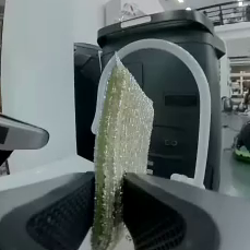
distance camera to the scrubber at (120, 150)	108 millimeters.
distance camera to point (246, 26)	4210 millimeters.
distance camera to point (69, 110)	630 millimeters.
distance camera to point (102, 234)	105 millimeters.
